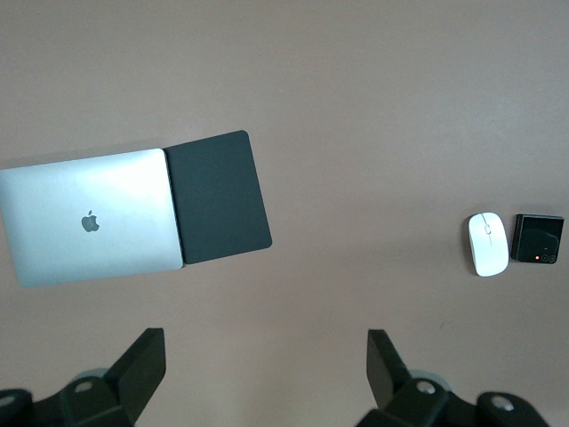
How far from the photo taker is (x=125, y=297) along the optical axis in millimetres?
622

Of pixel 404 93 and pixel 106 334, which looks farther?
pixel 106 334

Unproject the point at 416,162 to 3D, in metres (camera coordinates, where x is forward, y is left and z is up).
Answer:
(0.591, -0.222, 0.095)

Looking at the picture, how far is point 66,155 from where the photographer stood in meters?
0.59

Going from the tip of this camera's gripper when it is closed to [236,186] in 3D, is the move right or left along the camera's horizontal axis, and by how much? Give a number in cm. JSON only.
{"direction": "left", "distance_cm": 7.8}

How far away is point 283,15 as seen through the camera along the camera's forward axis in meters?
0.57

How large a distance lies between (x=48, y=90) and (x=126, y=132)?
0.15m

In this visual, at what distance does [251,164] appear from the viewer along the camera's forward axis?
1.941 feet

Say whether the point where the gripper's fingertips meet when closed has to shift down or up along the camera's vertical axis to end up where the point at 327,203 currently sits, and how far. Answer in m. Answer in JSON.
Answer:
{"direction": "up", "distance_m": 0.087}

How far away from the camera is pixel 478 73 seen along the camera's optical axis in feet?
1.88

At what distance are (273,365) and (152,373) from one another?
540 mm

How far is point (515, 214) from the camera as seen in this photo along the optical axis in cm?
60.1

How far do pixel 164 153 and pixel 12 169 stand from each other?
0.27 meters

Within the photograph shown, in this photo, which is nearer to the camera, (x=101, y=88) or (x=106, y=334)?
(x=101, y=88)

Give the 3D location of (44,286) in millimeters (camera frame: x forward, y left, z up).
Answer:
(621, 442, -126)

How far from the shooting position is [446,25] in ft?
1.86

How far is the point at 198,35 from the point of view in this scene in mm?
570

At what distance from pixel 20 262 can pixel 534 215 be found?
909 millimetres

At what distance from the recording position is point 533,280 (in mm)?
614

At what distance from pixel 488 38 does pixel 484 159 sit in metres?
0.20

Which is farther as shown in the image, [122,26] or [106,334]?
[106,334]

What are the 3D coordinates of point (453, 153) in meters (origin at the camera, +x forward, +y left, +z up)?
(0.589, -0.286, 0.110)

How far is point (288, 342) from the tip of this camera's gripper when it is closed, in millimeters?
494

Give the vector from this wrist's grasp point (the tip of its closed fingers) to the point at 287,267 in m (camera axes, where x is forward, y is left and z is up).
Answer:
(0.449, -0.011, -0.026)

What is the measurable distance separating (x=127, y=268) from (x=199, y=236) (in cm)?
14.1
